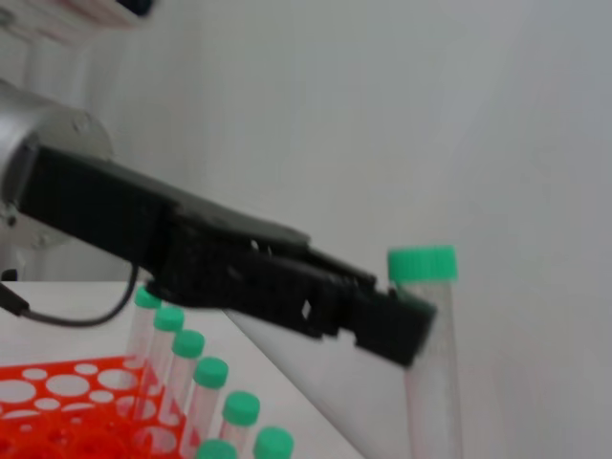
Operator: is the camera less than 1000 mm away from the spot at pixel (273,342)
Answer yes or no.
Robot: yes
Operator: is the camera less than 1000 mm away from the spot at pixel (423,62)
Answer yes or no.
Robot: yes
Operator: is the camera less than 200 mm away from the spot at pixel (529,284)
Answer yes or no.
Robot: no
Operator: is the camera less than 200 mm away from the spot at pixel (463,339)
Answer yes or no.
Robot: no
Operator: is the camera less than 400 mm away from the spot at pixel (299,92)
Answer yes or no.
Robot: no
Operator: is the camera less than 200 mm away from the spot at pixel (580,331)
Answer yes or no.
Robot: no
